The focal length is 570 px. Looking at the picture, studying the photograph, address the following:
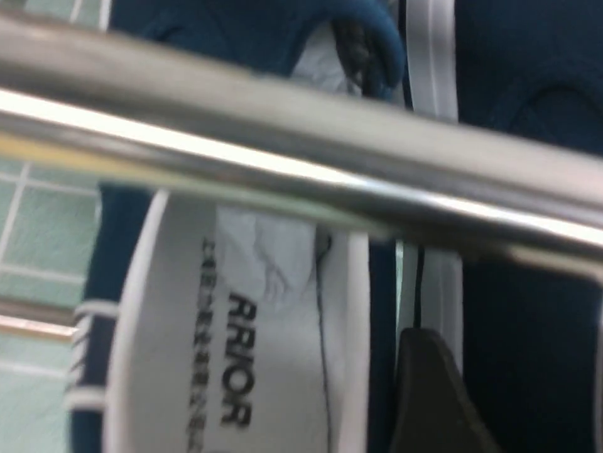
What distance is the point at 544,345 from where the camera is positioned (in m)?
0.114

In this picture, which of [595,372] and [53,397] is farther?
[53,397]

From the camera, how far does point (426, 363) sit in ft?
0.328

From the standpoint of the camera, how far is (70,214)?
0.260 metres

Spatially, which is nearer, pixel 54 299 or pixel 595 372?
pixel 595 372

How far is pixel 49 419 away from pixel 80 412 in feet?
0.527

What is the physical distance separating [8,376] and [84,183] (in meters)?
0.090

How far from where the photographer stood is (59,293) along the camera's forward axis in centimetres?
25.0

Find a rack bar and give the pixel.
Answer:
(296, 151)

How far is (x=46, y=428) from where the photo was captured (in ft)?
0.768

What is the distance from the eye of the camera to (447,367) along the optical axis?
9.9 centimetres

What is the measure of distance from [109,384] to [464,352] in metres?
0.073

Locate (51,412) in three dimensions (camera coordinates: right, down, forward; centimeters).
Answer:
(-10.4, 7.7, 23.6)

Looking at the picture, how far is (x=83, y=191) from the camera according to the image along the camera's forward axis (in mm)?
265

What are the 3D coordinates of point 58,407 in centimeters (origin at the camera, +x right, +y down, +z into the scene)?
(-10.2, 7.6, 23.7)

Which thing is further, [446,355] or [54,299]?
[54,299]

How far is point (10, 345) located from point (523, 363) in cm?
21.0

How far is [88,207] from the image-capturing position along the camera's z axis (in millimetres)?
263
